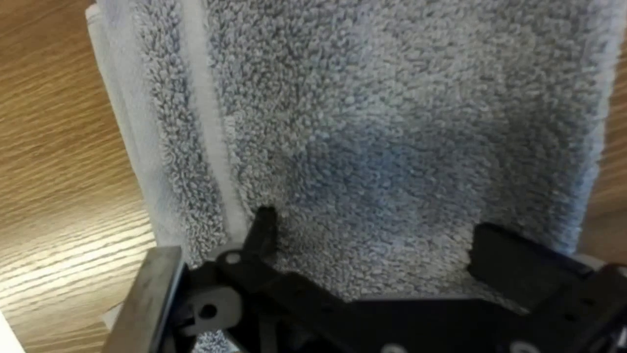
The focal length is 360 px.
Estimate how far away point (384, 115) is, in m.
0.131
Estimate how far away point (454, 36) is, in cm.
12.2
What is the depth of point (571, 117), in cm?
12.1
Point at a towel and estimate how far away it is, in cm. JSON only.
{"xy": [395, 118], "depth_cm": 13.1}
